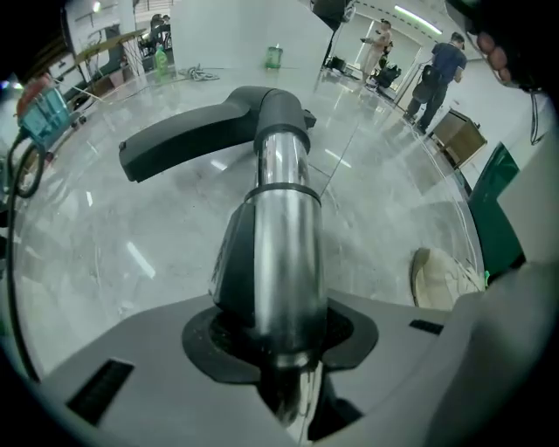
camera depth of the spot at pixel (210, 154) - 146 mm
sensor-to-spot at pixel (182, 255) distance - 98 mm
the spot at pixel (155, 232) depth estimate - 99 mm
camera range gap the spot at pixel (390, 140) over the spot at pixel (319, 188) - 158 mm
